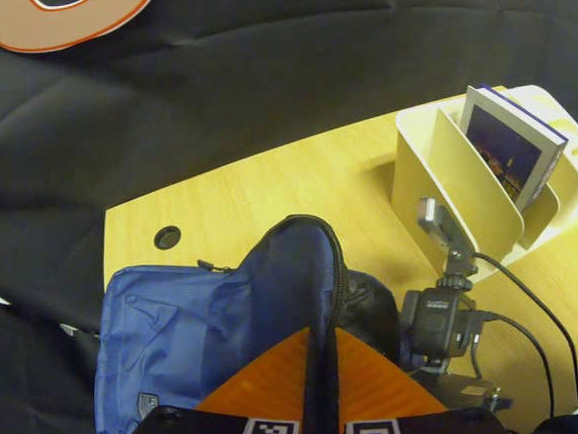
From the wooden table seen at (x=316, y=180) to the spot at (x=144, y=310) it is 41.6 centimeters.
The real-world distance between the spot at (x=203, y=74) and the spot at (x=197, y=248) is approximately 34.4 centimeters.
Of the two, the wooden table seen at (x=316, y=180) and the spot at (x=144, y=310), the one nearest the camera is the spot at (x=144, y=310).
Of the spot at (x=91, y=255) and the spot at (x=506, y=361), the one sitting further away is the spot at (x=91, y=255).
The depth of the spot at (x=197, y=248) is 56.9 centimeters.
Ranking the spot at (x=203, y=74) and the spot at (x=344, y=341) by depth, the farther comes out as the spot at (x=203, y=74).
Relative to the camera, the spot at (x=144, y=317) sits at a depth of 36.6 centimeters.
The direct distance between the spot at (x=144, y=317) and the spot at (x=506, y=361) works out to 51.0 centimeters.
